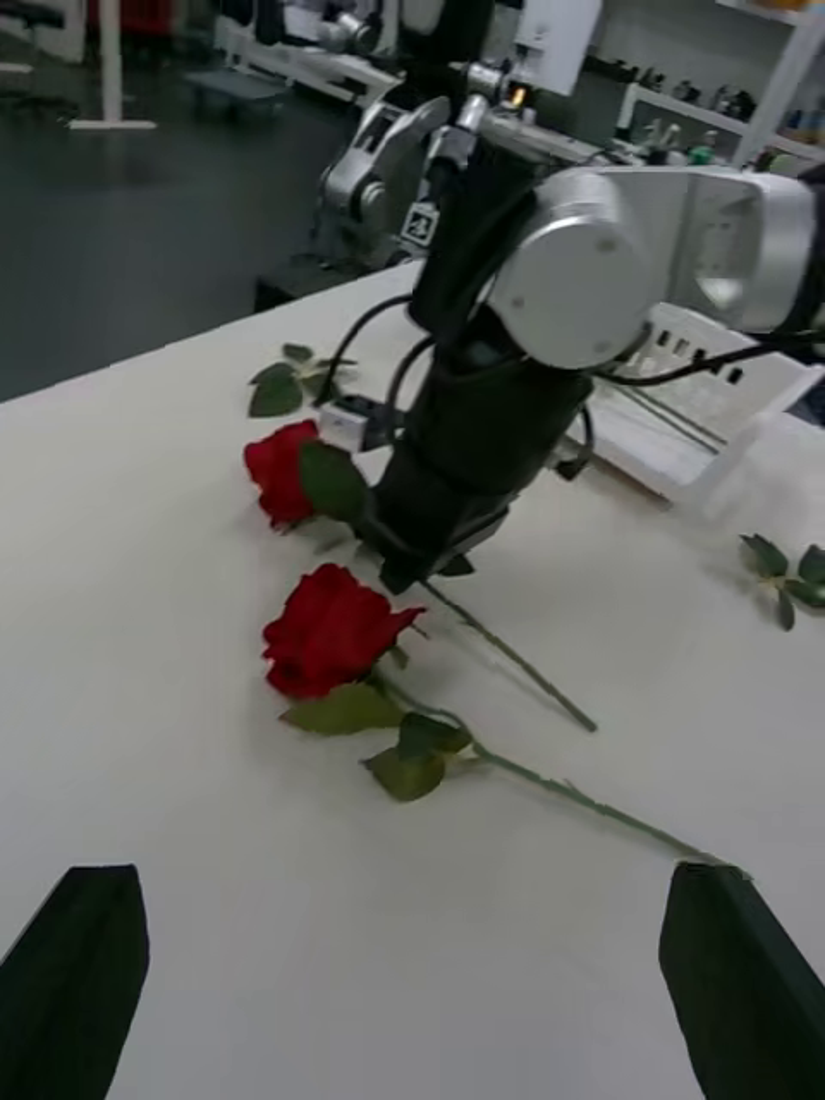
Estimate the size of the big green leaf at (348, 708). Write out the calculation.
Actual size: about 6.2 cm
Opposite edges: (282, 719), (393, 702)
Size in the image = sqrt((393 - 282)^2 + (719 - 702)^2) = 112 px
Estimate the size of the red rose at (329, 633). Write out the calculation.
Actual size: about 7.8 cm
Opposite edges: (281, 690), (368, 588)
Size in the image = sqrt((368 - 281)^2 + (690 - 588)^2) = 134 px
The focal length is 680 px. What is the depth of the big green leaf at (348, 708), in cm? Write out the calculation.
Depth = focal length * actual size / size in the image = 680 * 6.2 / 112 = 37.6 cm
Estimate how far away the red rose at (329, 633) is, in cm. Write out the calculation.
Depth = focal length * actual size / size in the image = 680 * 7.8 / 134 = 39.6 cm
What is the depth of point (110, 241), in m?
2.766
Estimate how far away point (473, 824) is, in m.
0.370
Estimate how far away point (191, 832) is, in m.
0.331
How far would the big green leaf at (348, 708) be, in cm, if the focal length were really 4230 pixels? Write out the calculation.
Depth = focal length * actual size / size in the image = 4230 * 6.2 / 112 = 234.2 cm
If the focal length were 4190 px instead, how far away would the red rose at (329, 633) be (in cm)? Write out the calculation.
Depth = focal length * actual size / size in the image = 4190 * 7.8 / 134 = 243.9 cm
